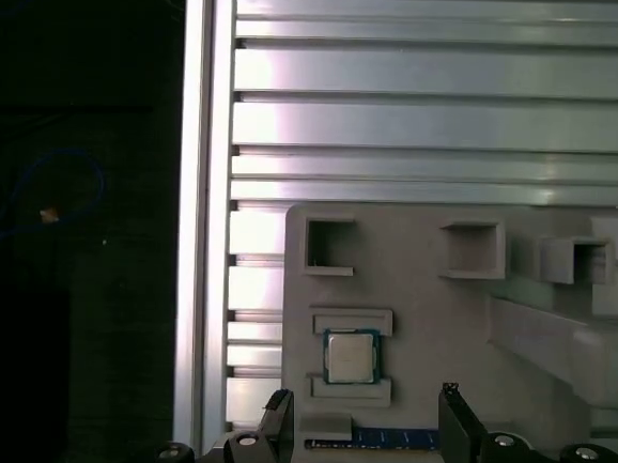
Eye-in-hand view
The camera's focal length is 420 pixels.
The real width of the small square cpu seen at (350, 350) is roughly 3.7 centimetres.
